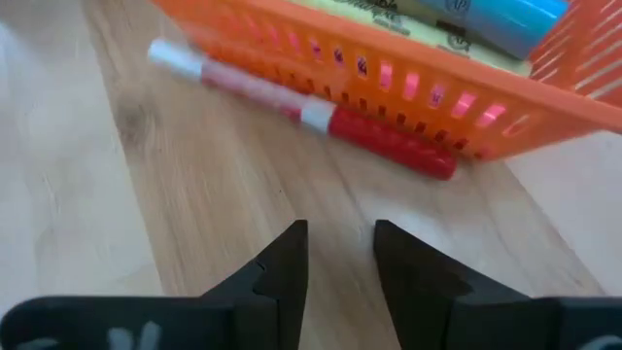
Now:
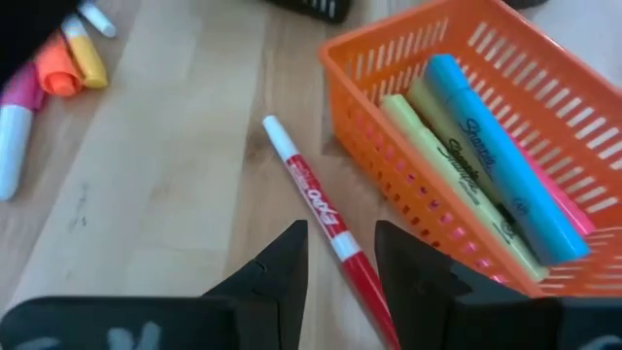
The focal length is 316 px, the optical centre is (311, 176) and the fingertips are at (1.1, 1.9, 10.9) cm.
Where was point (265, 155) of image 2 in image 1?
[146, 126]
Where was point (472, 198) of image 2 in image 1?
[399, 31]
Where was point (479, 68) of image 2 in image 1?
out of view
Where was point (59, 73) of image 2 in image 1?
out of view
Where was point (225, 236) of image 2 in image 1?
[146, 248]
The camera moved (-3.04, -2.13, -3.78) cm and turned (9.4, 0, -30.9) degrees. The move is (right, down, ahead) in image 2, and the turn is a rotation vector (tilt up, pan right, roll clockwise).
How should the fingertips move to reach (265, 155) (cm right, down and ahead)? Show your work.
Same point in image 1: (146, 126)
Lens distortion: small
Without the rotation = (146, 126) rotated by (-9.4, 0, 30.9) degrees = (186, 101)
Disparity in x = 186 − 265 = -79 px
Pixels from centre = 186 − 311 = -125 px
Depth = (focal length × move right − pixels from centre × move ahead) ÷ disparity = (316 × (-3.04) − (-125) × (-3.78)) ÷ (-79) = (-960.64 − 472.5) ÷ (-79) = -1433.14 ÷ (-79) = 18.1 cm
Right of the camera = (x − centre x) × depth ÷ focal length = (265 − 311) × 18.1 ÷ 316 = -2.6 cm
Down from the camera = (y − centre y) × depth ÷ focal length = (155 − 176) × 18.1 ÷ 316 = -1.2 cm
From the fingertips = (right, down, depth) − fingertips = (-2.6, -1.2, 18.1) − (1.1, 1.9, 10.9) = (-3.7, -3.1, 7.2) cm
If I closed now, would that point be between the fingertips? no
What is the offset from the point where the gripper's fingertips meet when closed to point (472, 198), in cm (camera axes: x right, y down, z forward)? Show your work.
Same point in image 1: (399, 31)
Lens distortion: small
Without the rotation = (399, 31) rotated by (-9.4, 0, 30.9) degrees = (441, 149)
Disparity in y = 149 − 198 = -49 px
Pixels from centre = 149 − 176 = -27 px
Depth = (focal length × move down − pixels from centre × move ahead) ÷ disparity = (316 × (-2.13) − (-27) × (-3.78)) ÷ (-49) = (-673.08 − 102.06) ÷ (-49) = -775.14 ÷ (-49) = 15.8 cm
Right of the camera = (x − centre x) × depth ÷ focal length = (472 − 311) × 15.8 ÷ 316 = 8.1 cm
Down from the camera = (y − centre y) × depth ÷ focal length = (198 − 176) × 15.8 ÷ 316 = 1.1 cm
From the fingertips = (right, down, depth) − fingertips = (8.1, 1.1, 15.8) − (1.1, 1.9, 10.9) = (7.0, -0.8, 4.9) cm
If I closed now, would that point be between the fingertips? no
